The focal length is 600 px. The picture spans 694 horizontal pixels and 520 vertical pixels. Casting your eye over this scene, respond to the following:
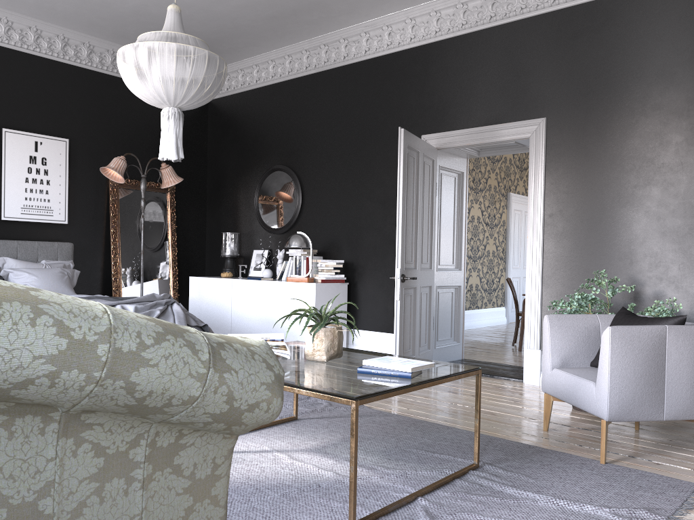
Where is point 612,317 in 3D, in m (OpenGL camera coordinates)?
(1.84, -0.32, -4.16)

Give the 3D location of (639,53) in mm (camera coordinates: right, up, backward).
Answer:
(2500, 1873, -5137)

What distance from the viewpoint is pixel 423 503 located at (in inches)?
111

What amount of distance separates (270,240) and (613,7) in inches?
190

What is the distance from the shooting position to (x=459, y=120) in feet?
20.6

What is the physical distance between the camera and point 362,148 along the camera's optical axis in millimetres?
7119

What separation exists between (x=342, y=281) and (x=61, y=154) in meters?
3.81

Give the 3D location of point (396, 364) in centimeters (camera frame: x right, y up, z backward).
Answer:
(25, -47, -302)

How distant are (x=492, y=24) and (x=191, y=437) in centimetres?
570

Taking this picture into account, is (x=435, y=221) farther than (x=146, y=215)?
No

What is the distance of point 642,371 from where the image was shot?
341 cm

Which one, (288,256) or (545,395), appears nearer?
(545,395)

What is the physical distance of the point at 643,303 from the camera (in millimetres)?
5112

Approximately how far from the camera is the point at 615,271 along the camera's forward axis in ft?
17.3

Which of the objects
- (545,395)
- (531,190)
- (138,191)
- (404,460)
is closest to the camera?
(404,460)

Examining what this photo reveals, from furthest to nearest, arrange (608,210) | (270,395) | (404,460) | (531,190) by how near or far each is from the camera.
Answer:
1. (531,190)
2. (608,210)
3. (404,460)
4. (270,395)

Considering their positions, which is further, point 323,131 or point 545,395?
point 323,131

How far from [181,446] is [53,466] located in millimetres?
290

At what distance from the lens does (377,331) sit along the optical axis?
6.98 meters

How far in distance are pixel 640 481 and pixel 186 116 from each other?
763cm

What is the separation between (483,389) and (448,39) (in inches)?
144

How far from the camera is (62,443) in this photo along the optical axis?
1200 millimetres

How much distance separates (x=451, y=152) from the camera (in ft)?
21.8
